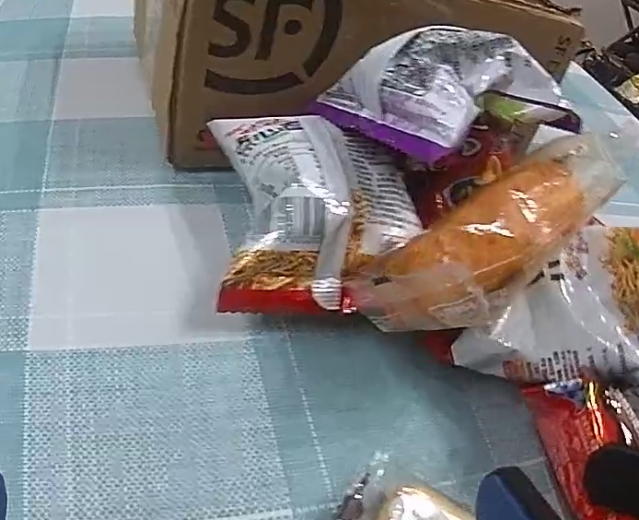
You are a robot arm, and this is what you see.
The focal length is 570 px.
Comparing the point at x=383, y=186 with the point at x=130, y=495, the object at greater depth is the point at x=383, y=186.
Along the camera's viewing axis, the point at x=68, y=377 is 16.7 centimetres out.
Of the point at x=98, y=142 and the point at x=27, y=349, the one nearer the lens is the point at x=27, y=349.
